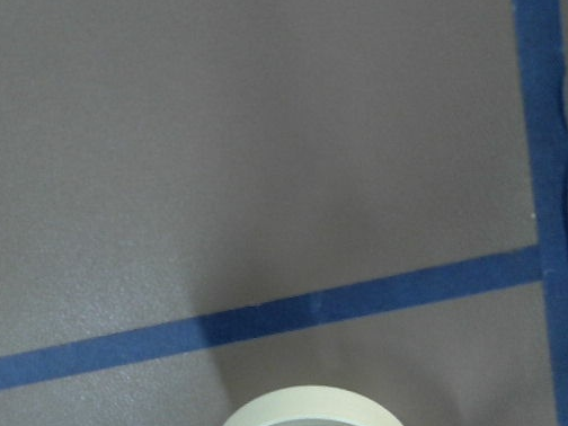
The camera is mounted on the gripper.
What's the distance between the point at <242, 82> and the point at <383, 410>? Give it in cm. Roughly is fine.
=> 10
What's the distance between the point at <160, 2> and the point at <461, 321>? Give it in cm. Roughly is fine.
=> 12
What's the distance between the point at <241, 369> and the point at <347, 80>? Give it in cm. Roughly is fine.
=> 9
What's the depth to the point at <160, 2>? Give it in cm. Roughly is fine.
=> 13
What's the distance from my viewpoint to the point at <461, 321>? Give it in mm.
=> 148
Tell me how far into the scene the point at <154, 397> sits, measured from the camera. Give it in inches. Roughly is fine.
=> 6
